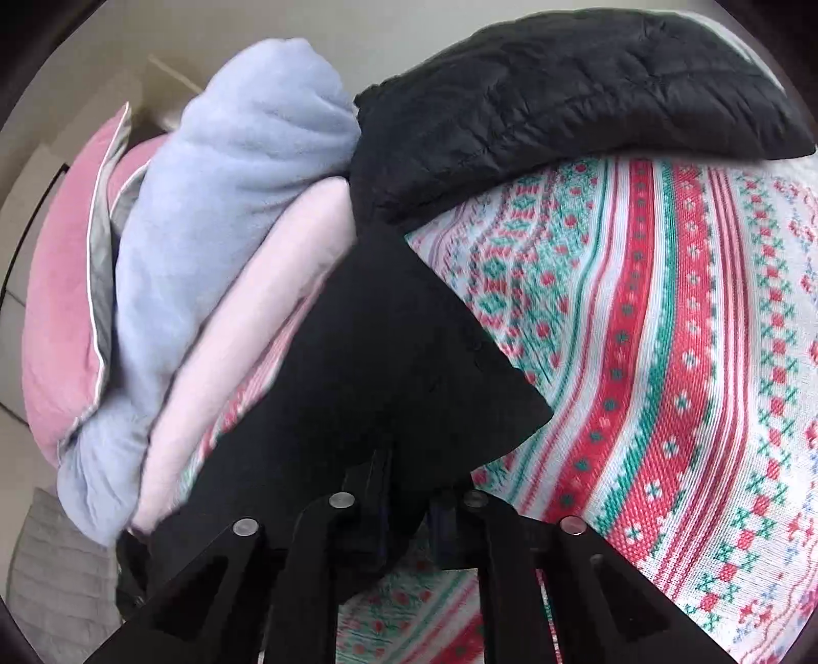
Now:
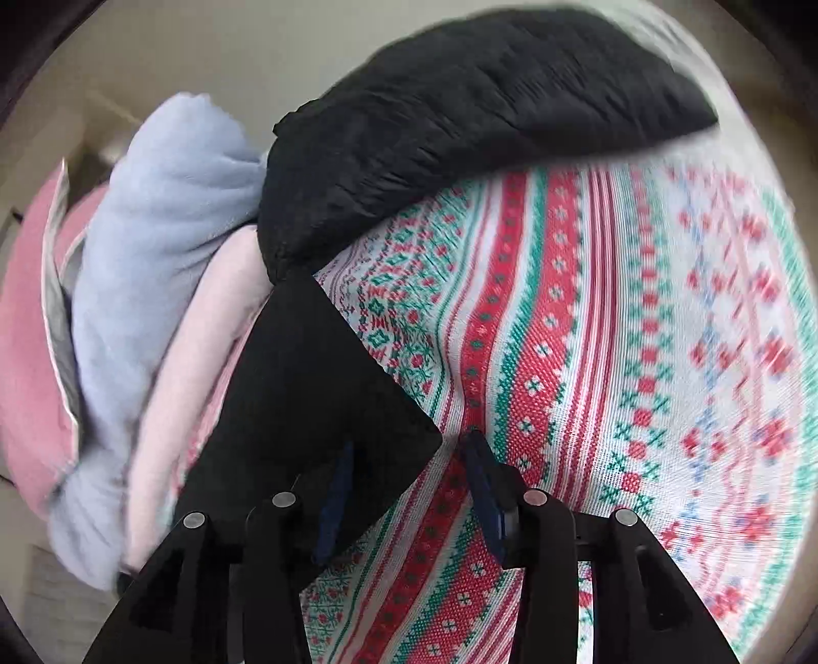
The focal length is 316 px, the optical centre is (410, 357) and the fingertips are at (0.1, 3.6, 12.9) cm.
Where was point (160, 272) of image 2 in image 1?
[230, 209]
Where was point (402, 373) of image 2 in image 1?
[525, 343]
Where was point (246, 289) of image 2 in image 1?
[324, 243]
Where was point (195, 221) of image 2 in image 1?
[280, 160]
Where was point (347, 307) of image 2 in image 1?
[454, 267]
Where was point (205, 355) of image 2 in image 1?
[267, 307]
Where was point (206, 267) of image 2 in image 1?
[282, 213]
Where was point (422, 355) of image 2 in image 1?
[547, 323]
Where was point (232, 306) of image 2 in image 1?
[306, 259]
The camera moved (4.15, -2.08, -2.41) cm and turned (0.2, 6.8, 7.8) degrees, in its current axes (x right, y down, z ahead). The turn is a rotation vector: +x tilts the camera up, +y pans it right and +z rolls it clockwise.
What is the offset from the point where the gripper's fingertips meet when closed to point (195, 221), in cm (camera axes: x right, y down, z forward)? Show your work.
In image 1: (280, 160)
Lens distortion: large, but it mostly cancels out here
With the camera's turn undone = (280, 160) rotated by (-0.2, -6.8, -7.8) degrees = (206, 172)
Shift in y = 172 − 221 = -49 px
Pixels from centre = 172 − 357 = -185 px
Depth = (focal length × move down − pixels from centre × move ahead) ÷ shift = (316 × (-2.08) − (-185) × (-2.41)) ÷ (-49) = (-657.28 − 445.85) ÷ (-49) = -1103.13 ÷ (-49) = 22.5 cm
Right of the camera ≈ -20.3 cm
Down from the camera ≈ -12.9 cm
Offset = (right, down, depth) − fingertips = (-20.3, -12.9, 22.5) − (0.1, 3.6, 12.9) = (-20.4, -16.5, 9.6) cm
Between the fingers? no
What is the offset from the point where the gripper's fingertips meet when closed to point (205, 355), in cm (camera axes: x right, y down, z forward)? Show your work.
In image 1: (267, 307)
Lens distortion: too large to triangulate
Depth ≈ 25.4 cm
Right of the camera ≈ -19.5 cm
Down from the camera ≈ -0.3 cm
Offset = (right, down, depth) − fingertips = (-19.5, -0.3, 25.4) − (0.1, 3.6, 12.9) = (-19.6, -3.9, 12.5) cm
Between the fingers? no
